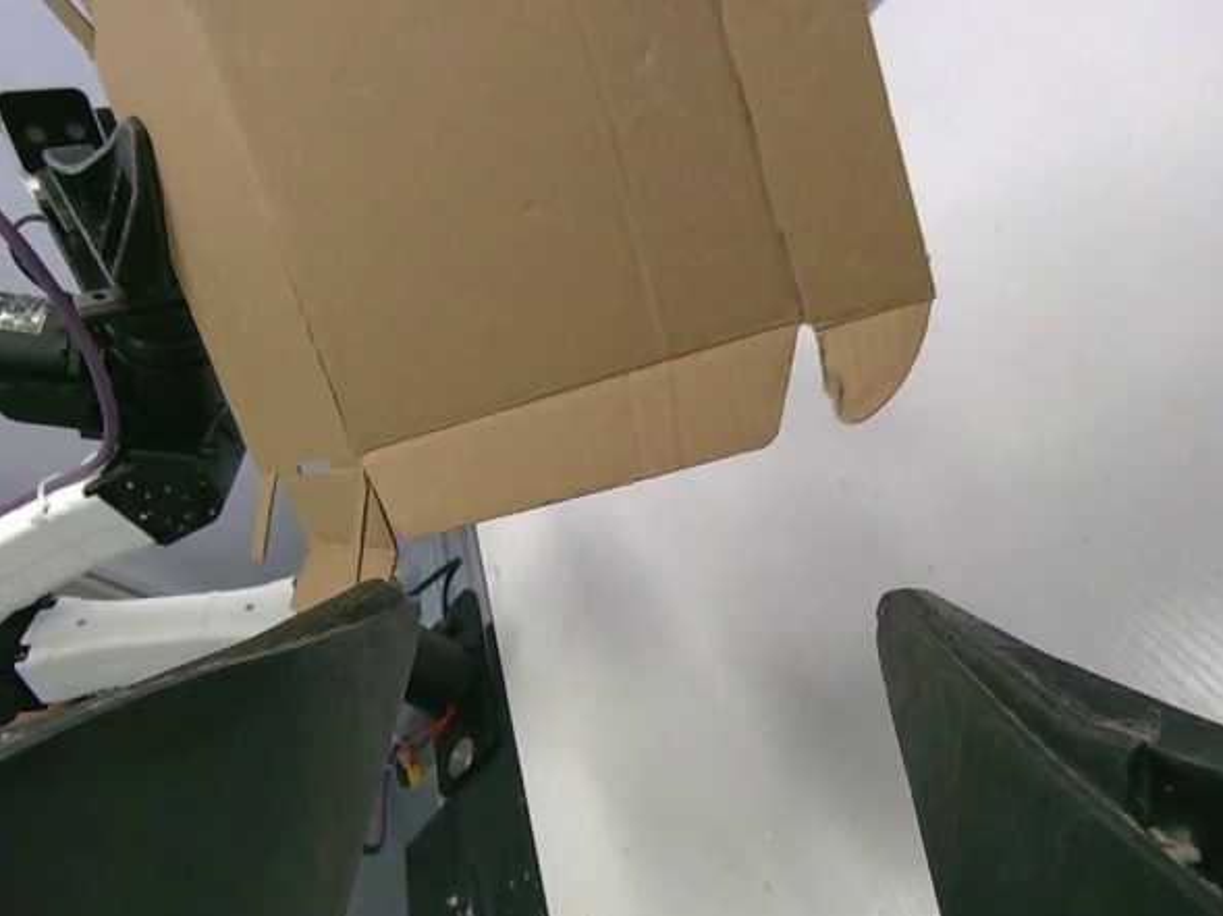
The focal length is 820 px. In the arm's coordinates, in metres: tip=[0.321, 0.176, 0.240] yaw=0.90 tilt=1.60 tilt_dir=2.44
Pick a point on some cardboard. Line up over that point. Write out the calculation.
Cardboard: pixel (507, 250)
Where the gripper would land: (1146, 885)
Offset right in the image ≈ -0.015 m
Offset up in the image ≈ 0.094 m
Image right, in the arm's axes = (cos(yaw), sin(yaw)) = (cos(0.90), sin(0.90)) = (0.622, 0.783)
Image up, in the arm's axes = (-sin(yaw), cos(yaw)) = (-0.783, 0.622)
Move = offset right * image right + offset up * image up = -0.015 * (0.622, 0.783) + 0.094 * (-0.783, 0.622) = (-0.083, 0.047) m
New position = tip + move = (0.321, 0.176) + (-0.083, 0.047) = (0.238, 0.223) m
Length of the move = sqrt((-0.083)^2 + 0.047^2) = 0.095 m
Lined up before moving (within 0.02 m)? 0.095 >= 0.02, so no
